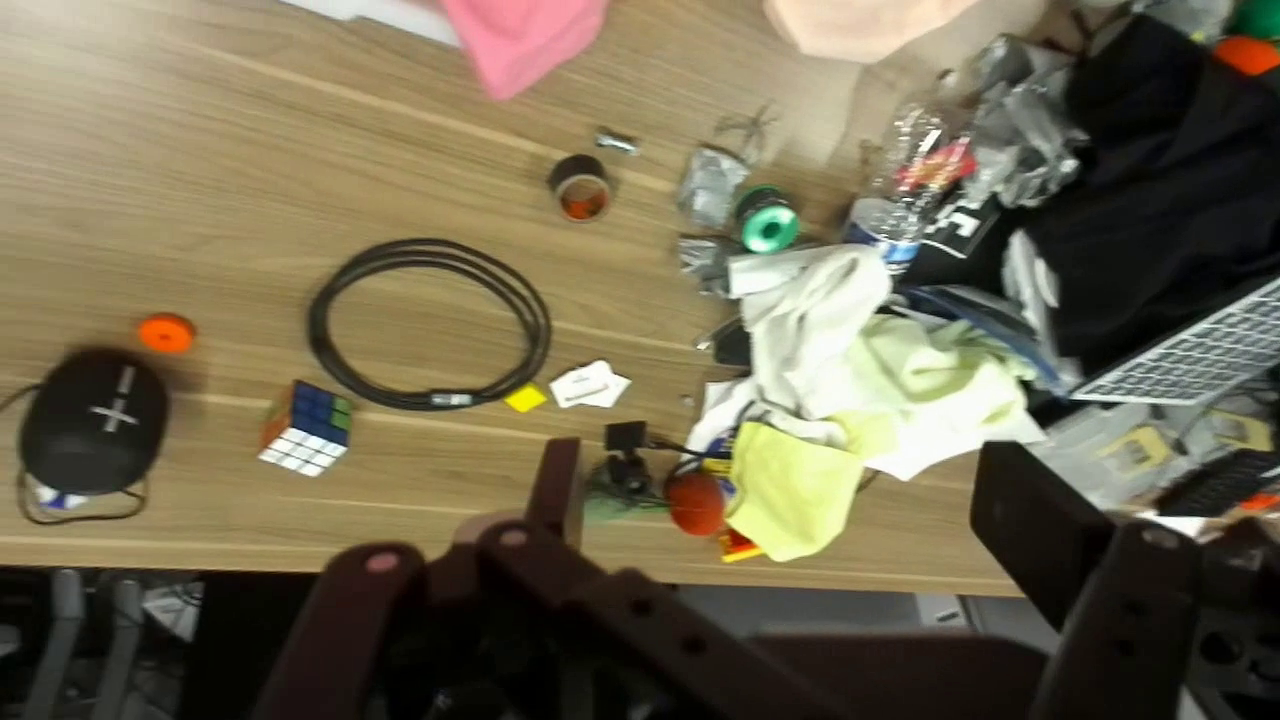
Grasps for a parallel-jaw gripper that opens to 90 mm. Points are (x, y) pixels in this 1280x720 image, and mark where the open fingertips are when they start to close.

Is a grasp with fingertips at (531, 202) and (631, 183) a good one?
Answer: Yes

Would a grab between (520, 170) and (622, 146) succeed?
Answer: No

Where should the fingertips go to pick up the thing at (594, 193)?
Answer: [[540, 192], [619, 176]]

